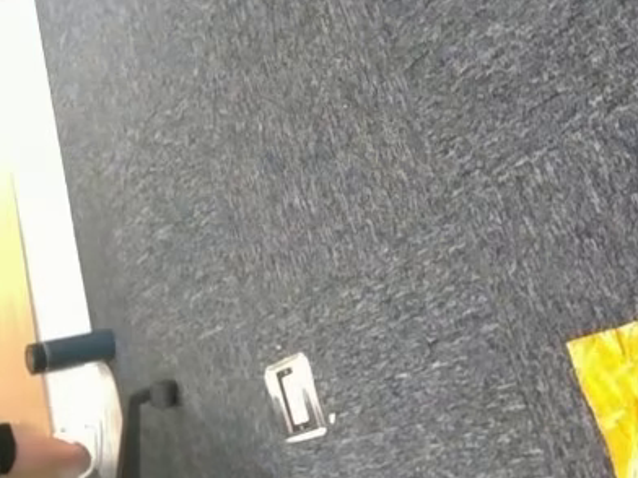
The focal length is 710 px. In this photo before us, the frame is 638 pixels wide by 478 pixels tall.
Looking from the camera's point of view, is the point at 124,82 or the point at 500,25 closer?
the point at 500,25

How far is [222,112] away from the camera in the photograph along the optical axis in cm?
73.2

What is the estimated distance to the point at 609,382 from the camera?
488mm

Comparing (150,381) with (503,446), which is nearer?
(503,446)

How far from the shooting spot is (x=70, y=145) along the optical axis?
3.233 feet

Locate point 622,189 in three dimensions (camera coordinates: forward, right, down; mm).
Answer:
(453, 192, -32)

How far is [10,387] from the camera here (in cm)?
91.4

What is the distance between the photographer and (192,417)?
82.4 cm

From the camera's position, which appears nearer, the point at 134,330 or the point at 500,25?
the point at 500,25

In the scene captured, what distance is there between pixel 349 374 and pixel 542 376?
0.187 m

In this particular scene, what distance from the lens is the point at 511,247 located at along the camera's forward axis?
20.19 inches

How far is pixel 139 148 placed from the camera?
0.854m

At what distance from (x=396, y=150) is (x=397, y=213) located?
52 millimetres

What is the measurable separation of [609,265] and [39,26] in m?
0.894

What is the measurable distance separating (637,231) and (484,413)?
0.183 meters

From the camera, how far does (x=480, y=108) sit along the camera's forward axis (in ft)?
1.688

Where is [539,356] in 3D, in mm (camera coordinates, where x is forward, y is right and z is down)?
(509, 155, 83)

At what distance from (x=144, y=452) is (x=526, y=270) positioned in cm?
60.3

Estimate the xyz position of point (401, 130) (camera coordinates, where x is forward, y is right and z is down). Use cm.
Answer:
(56.8, 6.6, -8.8)

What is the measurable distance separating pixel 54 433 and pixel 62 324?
0.142m

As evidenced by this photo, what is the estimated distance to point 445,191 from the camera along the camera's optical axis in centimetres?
54.7
